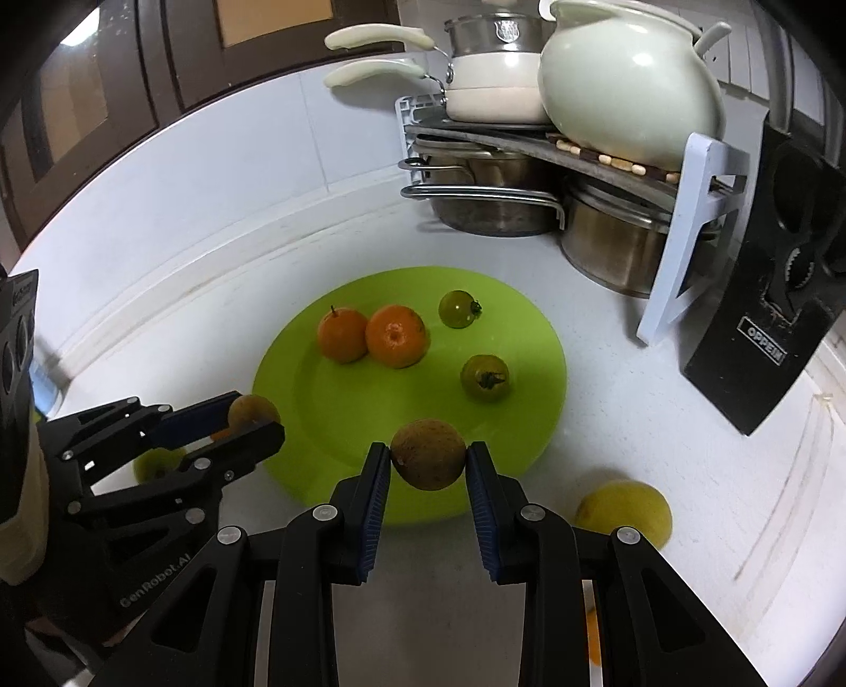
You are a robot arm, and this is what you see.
1. Is the breadth of the small orange fruit seen at (397, 340) smaller than 7.2 centimeters? Return a boolean.
true
2. Which has more distance from the camera: the small orange fruit seen at (397, 340) or the yellow-green fruit seen at (621, 502)?
the small orange fruit
3. How far do you reckon the green plate seen at (336, 409) is from the small orange fruit seen at (397, 340)?
6 centimeters
